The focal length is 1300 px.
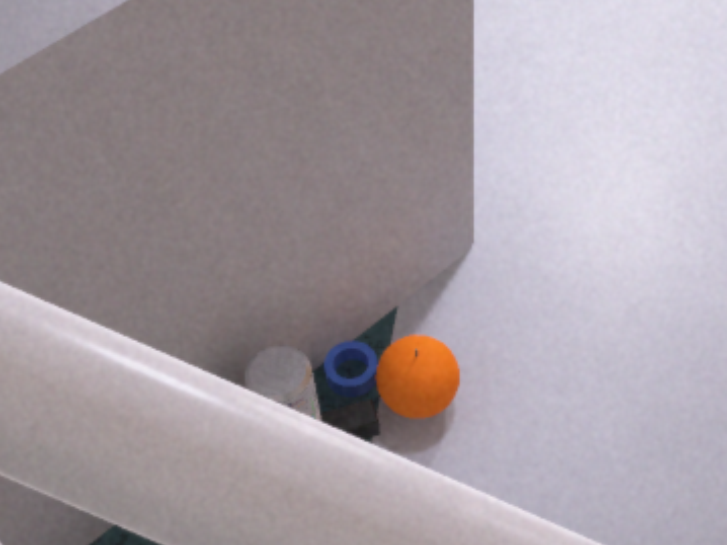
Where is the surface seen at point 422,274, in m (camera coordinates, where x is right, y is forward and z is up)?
(0.055, 1.229, -0.002)

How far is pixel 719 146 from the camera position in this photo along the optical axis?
1320 mm

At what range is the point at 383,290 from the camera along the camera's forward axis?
1.196 meters

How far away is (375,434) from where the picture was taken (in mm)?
1150

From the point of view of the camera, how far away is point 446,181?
1.152m

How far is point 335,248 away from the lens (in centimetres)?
109.3

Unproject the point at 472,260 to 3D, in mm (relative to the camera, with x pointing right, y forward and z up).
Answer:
(106, 1258, 12)

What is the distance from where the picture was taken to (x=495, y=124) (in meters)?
1.359

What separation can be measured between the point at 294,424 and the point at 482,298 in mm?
785

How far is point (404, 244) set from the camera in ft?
3.835

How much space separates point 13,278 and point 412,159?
0.371 metres

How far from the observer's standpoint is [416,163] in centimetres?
109.8

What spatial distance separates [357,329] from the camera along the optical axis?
1.207m

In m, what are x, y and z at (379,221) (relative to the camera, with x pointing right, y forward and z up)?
(0.014, 1.116, 0.043)
